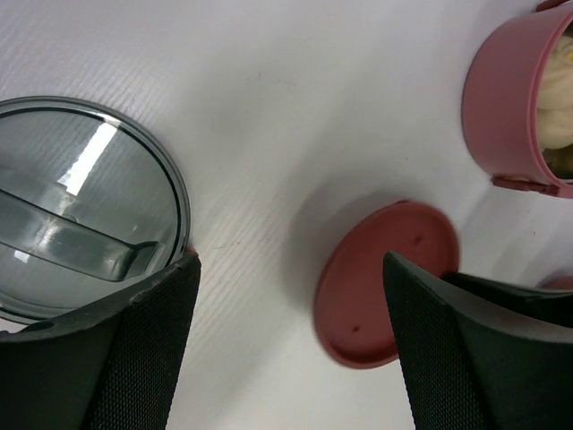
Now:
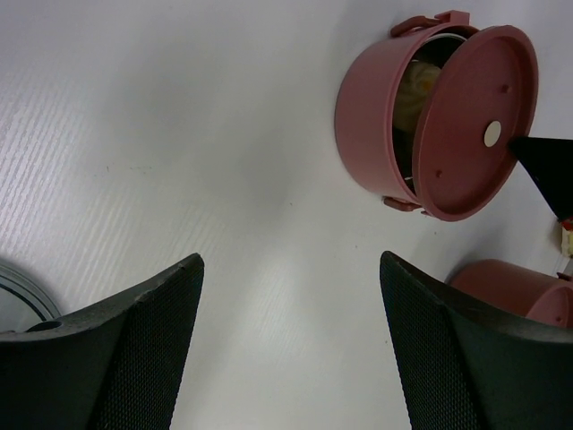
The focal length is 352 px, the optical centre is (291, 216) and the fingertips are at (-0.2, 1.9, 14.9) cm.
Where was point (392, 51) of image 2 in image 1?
[538, 25]
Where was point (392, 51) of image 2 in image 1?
[538, 25]
